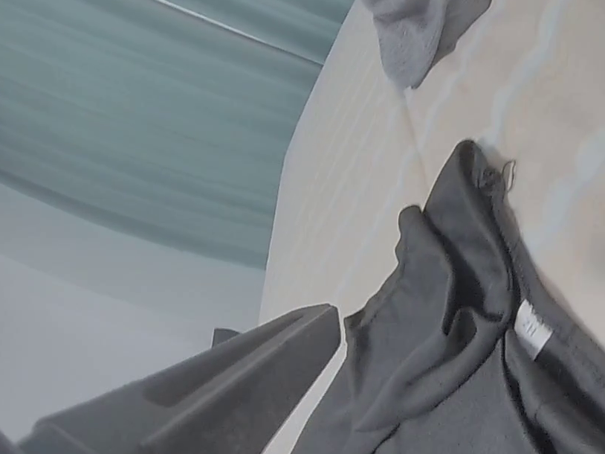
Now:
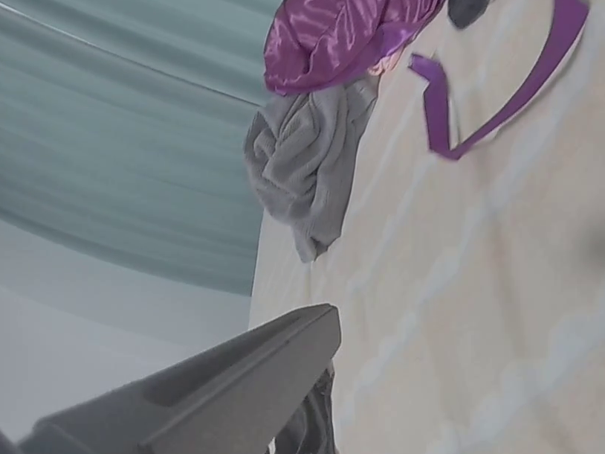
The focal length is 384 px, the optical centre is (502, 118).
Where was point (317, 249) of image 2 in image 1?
[438, 51]
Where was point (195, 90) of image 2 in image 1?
[217, 32]
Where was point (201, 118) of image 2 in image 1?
[221, 64]
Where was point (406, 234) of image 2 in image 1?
out of view
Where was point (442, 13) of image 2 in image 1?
out of view
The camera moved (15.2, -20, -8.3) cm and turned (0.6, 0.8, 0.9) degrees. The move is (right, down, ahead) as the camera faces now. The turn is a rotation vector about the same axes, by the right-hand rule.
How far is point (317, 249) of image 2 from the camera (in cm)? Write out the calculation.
In image 1: (438, 51)
Lens distortion: too large to triangulate
Depth ≈ 39.3 cm
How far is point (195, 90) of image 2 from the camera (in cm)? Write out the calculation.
In image 1: (217, 32)
Lens distortion: too large to triangulate
Depth ≈ 142.8 cm
